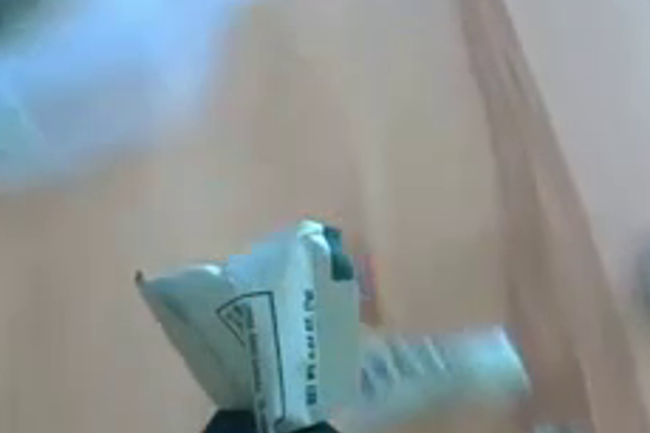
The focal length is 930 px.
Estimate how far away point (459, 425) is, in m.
0.195
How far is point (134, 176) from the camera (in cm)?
20.7
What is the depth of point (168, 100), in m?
0.215
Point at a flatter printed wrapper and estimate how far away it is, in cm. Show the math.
Position in the image: (258, 309)
Edge pixels: (191, 364), (357, 310)
Size in pixels = sqrt((357 - 191)^2 + (364 - 310)^2) = 175 px
True size: about 2.0 cm
Depth = focal length * true size / size in pixels = 930 * 2.0 / 175 = 10.6 cm
